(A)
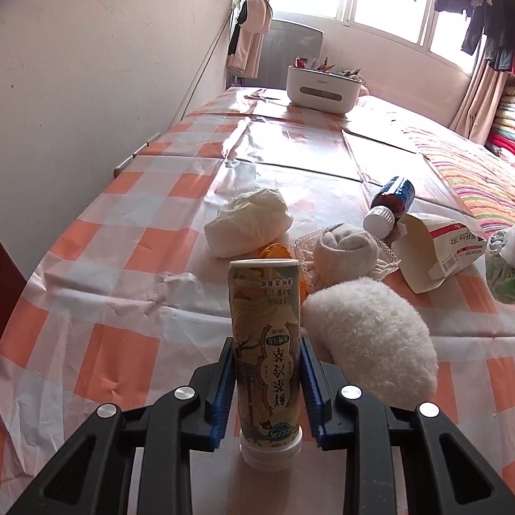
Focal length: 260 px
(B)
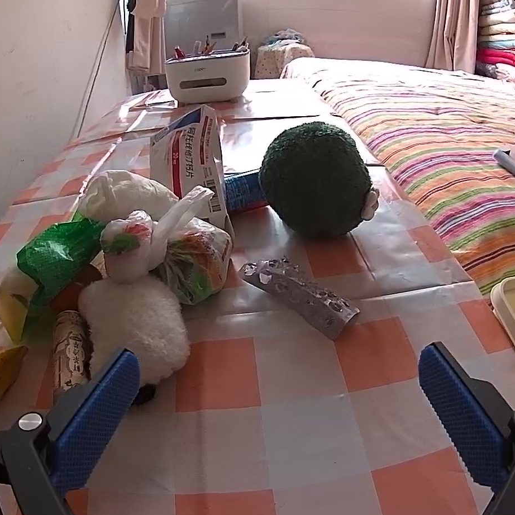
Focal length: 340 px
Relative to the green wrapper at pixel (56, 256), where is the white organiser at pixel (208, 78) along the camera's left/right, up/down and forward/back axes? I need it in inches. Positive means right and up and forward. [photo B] (0.2, 15.8, 19.3)
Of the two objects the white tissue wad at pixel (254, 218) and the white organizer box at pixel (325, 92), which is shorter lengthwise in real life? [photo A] white tissue wad
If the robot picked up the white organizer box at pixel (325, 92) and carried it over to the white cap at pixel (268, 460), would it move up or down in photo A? down
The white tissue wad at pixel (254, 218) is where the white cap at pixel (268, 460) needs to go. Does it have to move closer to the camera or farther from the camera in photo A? farther
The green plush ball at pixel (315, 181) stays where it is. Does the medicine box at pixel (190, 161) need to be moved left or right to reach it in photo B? right
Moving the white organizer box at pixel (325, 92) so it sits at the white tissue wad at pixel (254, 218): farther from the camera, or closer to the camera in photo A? closer
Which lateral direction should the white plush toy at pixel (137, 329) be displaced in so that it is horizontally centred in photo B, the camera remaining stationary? right
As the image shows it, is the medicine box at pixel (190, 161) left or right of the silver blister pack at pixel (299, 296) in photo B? left
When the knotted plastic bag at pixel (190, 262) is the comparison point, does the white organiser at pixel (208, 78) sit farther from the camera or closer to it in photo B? farther
